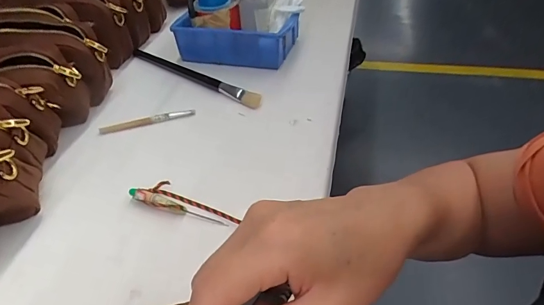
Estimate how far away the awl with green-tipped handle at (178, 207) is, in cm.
41.1
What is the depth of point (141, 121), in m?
0.544
